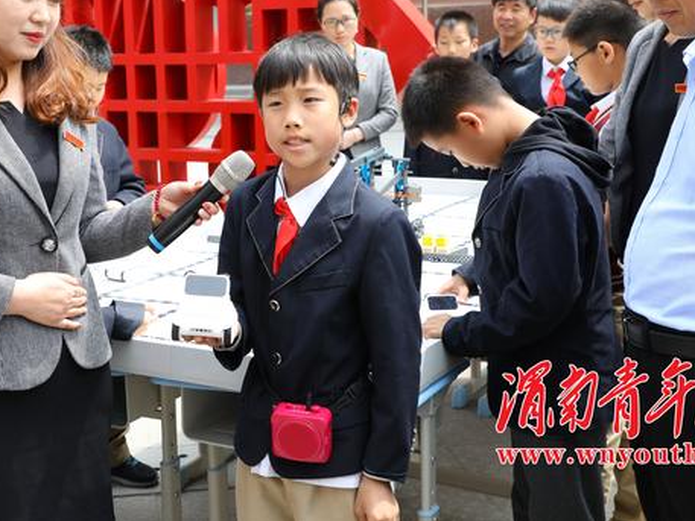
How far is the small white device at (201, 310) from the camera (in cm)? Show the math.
Edge pixels: (223, 274), (223, 348)
True size parallel to the image plane ~ 13.9 cm
Size in the image = 348 - 274 = 74 px
Focal length ~ 940 px
Distance = focal length * true size / size in the image = 940 * 13.9 / 74 = 176.6 cm
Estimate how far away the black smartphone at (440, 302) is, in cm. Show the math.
Edge pixels: (427, 303), (458, 302)
True size parallel to the image plane ~ 8.2 cm
Size in the image = sqrt((458 - 427)**2 + (303 - 302)**2) = 31 px
Distance = focal length * true size / size in the image = 940 * 8.2 / 31 = 248.6 cm
